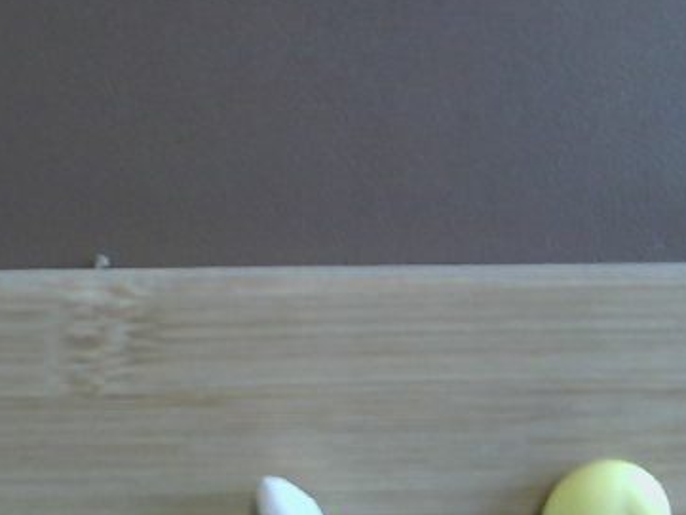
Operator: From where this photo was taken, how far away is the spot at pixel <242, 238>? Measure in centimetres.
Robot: 15.9 cm.
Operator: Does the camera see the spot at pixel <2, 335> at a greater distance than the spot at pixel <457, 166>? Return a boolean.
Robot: False
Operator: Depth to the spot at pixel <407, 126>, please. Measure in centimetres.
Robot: 16.1 cm.
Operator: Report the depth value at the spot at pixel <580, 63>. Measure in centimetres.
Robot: 16.5 cm.
